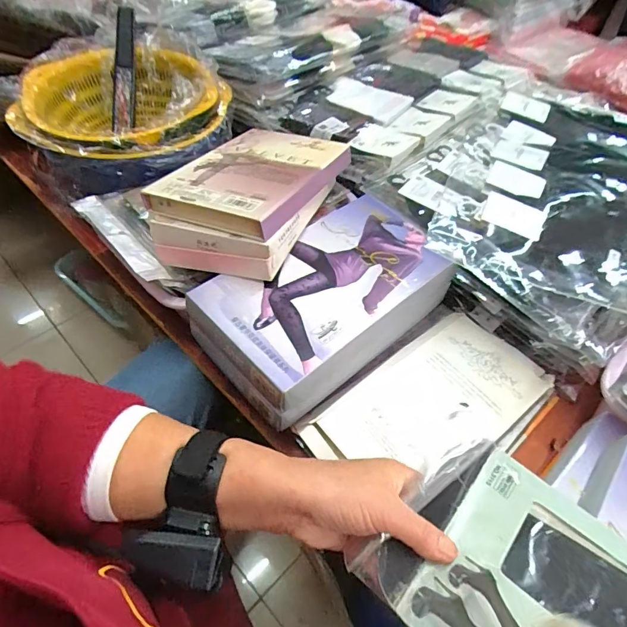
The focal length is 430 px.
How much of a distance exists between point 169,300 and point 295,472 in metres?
0.243

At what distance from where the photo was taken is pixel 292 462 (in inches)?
11.78

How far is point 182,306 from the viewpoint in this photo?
45.3 centimetres

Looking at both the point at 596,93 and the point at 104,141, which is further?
the point at 596,93

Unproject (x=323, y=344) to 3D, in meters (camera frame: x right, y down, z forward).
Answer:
(0.009, 0.028, 0.390)

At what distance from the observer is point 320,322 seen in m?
0.400

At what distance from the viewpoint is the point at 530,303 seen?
450 millimetres

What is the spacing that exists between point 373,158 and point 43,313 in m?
1.050

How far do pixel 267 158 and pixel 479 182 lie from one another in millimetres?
263

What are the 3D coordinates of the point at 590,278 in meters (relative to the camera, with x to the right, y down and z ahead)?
(0.287, -0.037, 0.444)

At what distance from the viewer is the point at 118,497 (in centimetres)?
29.0

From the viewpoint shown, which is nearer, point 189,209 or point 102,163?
point 189,209

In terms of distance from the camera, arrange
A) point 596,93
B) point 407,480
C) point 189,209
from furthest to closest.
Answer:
point 596,93, point 189,209, point 407,480

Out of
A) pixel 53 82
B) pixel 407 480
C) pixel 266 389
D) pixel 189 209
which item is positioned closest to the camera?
pixel 407 480

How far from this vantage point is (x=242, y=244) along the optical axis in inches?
16.10

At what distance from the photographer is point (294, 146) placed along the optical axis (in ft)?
1.752

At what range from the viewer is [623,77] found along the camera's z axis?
982mm

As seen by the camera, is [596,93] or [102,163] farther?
[596,93]

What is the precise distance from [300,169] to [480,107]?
0.372 m

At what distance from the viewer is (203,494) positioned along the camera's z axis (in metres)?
0.283

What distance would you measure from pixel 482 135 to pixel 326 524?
1.863 ft

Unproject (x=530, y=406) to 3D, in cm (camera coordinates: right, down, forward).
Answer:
(23.8, 10.1, 46.8)

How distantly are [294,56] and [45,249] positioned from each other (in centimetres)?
98.6
